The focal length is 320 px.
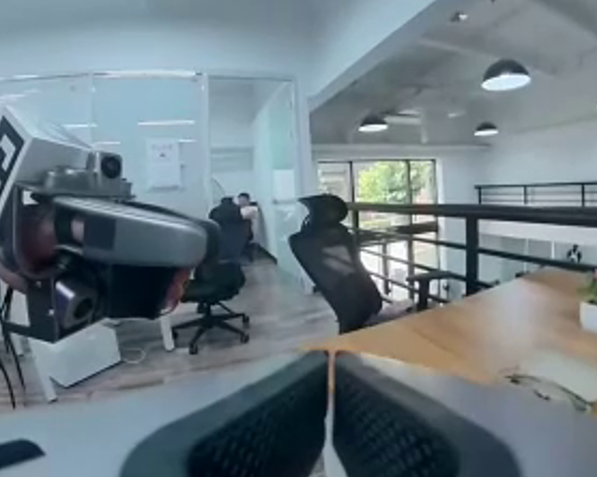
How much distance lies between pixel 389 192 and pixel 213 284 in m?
4.513

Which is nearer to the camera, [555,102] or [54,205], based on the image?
[54,205]

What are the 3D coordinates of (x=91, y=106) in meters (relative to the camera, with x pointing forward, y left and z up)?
(2.657, 1.974, 1.183)

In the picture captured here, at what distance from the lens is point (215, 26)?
9.188 feet

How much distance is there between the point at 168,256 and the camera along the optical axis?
166 mm

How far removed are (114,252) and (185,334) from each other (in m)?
2.737

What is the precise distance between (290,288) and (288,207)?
963mm

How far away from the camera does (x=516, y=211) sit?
4.121 feet

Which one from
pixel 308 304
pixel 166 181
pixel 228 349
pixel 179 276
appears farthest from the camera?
pixel 308 304

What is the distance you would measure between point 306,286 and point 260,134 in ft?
6.270

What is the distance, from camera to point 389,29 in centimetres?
182.4

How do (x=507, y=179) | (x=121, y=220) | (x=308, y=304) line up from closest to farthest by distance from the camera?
(x=121, y=220) → (x=308, y=304) → (x=507, y=179)

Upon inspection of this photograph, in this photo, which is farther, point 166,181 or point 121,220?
point 166,181

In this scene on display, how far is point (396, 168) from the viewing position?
5.998 m

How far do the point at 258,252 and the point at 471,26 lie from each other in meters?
4.388

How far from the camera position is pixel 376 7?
192.0 centimetres

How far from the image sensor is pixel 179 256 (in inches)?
6.52

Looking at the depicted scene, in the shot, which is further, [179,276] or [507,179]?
[507,179]

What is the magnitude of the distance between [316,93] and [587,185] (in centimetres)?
510.9

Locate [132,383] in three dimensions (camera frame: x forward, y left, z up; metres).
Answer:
(1.938, 1.067, -0.939)

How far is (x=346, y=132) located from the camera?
5.510 meters

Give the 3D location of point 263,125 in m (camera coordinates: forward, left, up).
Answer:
(3.818, 0.449, 1.371)

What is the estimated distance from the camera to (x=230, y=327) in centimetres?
258.8
